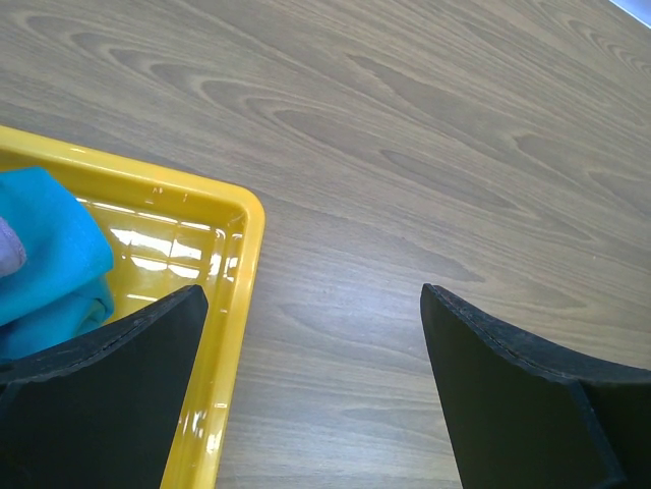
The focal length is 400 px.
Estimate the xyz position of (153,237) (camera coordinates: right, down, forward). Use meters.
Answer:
(-0.118, -0.008, 0.267)

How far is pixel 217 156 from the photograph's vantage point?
0.955ft

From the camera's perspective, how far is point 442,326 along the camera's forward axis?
0.127 m

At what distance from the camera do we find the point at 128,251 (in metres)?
0.262

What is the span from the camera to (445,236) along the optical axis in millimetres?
354

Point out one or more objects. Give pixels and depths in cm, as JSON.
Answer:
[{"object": "teal t-shirt", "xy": [41, 245], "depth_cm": 17.4}]

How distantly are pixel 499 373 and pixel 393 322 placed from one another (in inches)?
9.58

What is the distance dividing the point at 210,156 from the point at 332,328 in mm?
158

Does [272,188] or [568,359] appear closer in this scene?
[568,359]

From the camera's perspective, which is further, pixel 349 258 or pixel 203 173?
pixel 349 258

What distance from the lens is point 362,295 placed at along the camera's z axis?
12.58 inches

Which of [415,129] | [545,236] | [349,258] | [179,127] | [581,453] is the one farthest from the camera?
[545,236]

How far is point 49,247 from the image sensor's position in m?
0.176

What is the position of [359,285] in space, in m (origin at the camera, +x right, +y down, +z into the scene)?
(0.025, 0.028, 0.320)

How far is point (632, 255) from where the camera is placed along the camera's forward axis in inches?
17.46

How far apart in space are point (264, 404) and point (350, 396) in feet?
0.218

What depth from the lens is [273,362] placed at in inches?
11.38

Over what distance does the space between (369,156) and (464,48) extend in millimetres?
164
